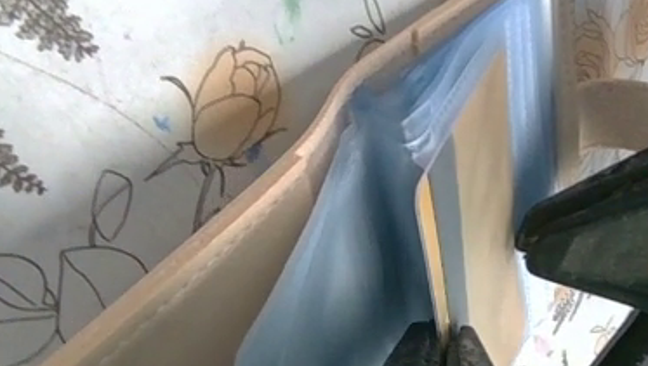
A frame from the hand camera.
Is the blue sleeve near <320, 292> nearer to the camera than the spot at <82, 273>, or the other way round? the spot at <82, 273>
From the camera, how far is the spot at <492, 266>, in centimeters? 16.9 centimeters
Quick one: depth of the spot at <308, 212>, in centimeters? 13.0 centimeters
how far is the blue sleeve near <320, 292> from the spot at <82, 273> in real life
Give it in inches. 1.5 inches
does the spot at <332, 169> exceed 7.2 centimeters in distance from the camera yes
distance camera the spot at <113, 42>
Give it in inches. 4.2 inches
